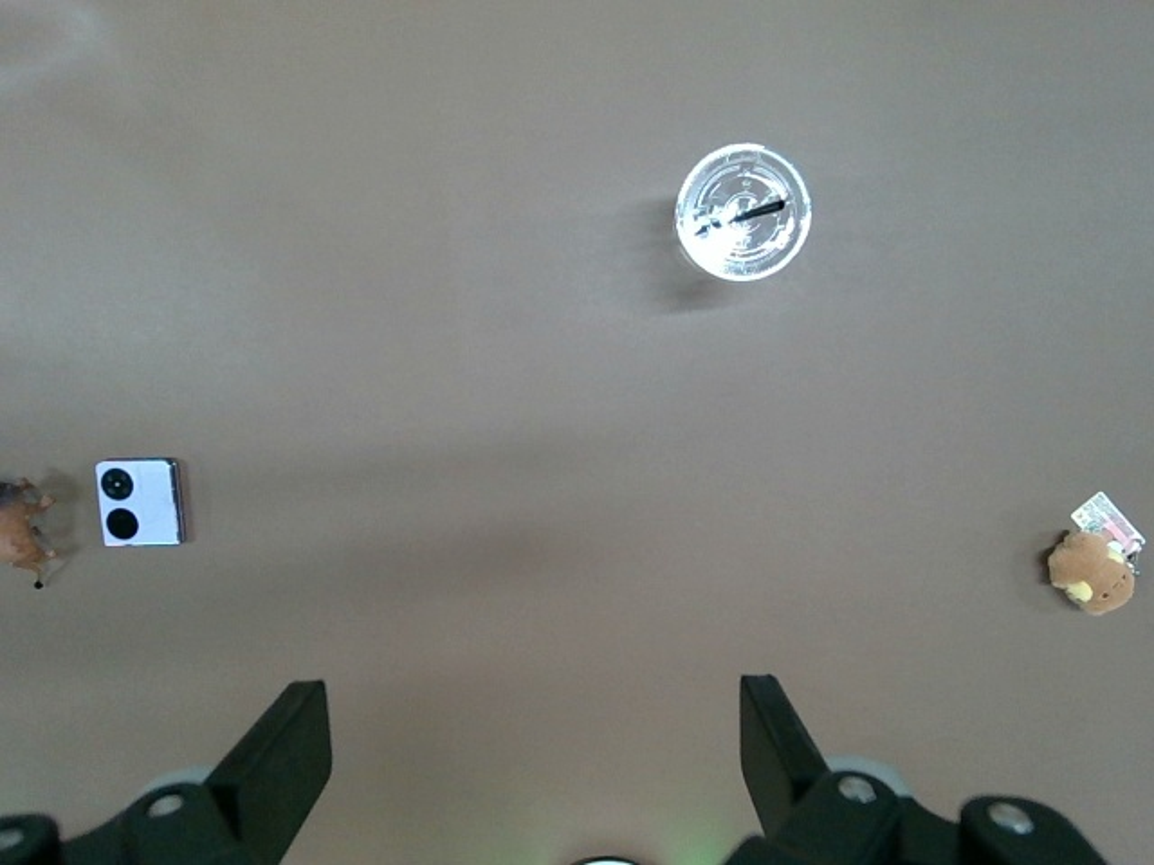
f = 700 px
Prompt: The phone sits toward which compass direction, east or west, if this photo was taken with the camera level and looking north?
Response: West

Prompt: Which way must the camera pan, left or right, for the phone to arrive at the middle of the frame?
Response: Left

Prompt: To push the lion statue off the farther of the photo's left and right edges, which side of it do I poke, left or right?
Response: Left

